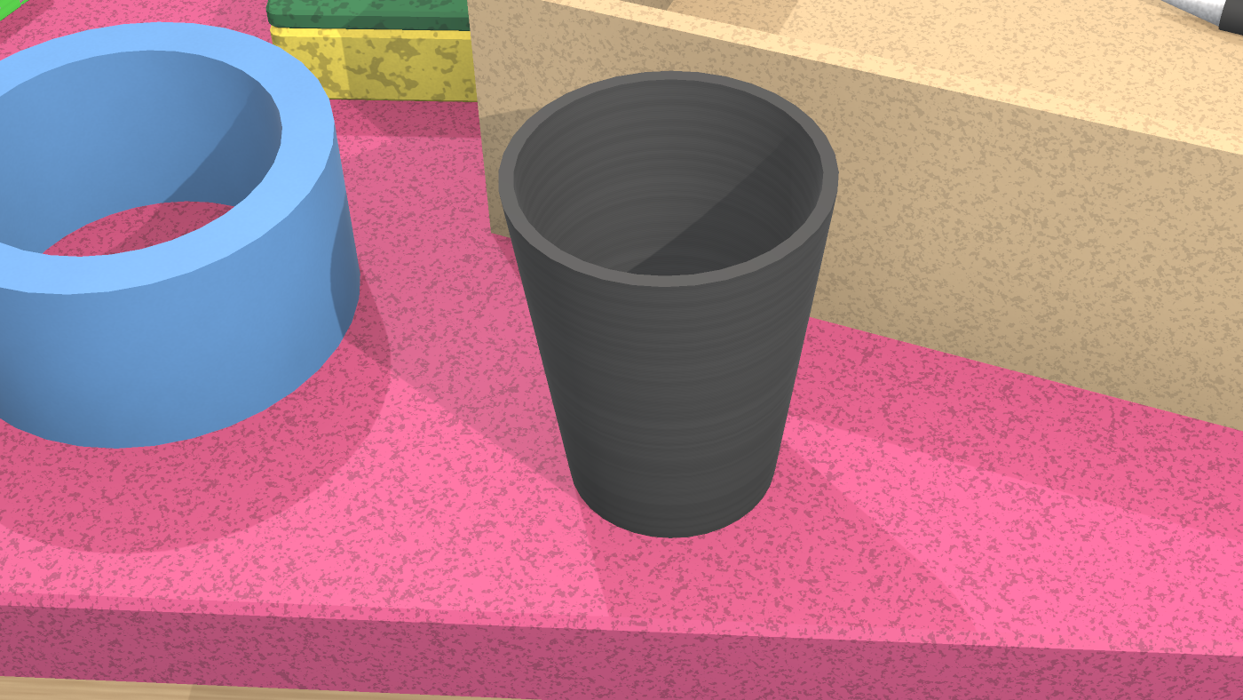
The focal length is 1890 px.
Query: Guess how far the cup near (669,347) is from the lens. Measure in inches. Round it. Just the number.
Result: 14
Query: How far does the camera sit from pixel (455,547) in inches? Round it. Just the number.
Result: 16
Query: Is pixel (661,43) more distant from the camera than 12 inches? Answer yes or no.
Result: yes
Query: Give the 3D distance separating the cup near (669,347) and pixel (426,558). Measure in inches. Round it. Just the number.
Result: 3
